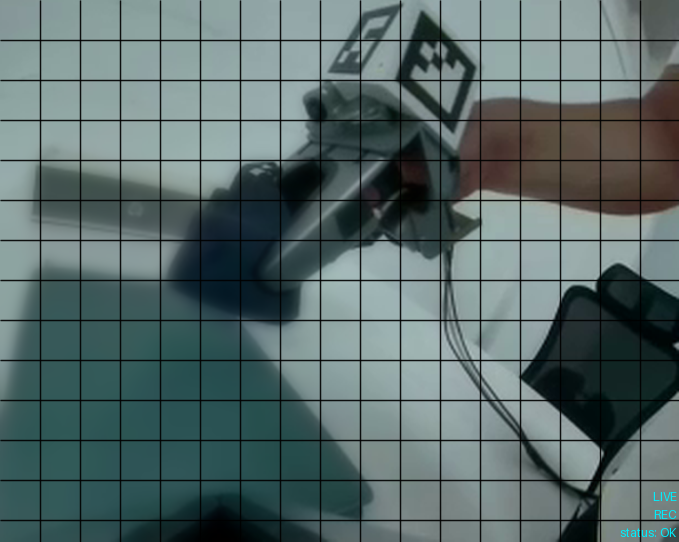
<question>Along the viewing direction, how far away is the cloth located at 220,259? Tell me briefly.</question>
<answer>Estimated at 17.6cm.</answer>
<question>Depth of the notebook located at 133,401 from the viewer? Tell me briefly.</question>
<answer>It's roughly 11.7cm from the lens.</answer>
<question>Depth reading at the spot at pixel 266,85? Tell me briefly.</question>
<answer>The depth is 57.1cm.</answer>
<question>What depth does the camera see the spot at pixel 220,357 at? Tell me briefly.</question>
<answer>The camera is 17.6cm from the spot at pixel 220,357.</answer>
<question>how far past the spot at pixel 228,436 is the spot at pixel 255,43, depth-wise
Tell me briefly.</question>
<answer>Just about 40.4cm.</answer>
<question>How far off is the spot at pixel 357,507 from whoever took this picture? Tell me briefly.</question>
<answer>13.4cm from the camera.</answer>
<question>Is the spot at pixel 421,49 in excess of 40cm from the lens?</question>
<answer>no</answer>
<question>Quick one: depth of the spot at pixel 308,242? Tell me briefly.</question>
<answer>I'd say 18.8cm.</answer>
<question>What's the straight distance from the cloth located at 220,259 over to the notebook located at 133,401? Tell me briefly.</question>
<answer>~9.0cm</answer>
